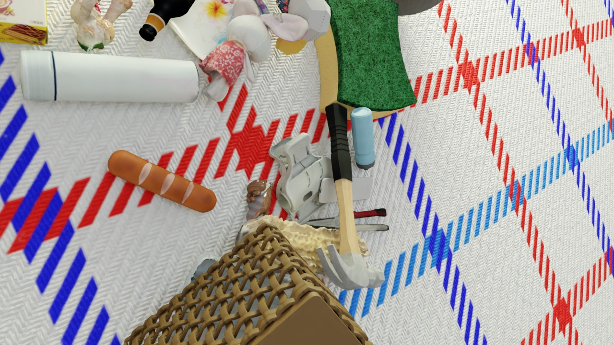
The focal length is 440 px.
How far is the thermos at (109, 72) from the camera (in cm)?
62.9
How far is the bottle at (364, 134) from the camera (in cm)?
83.8
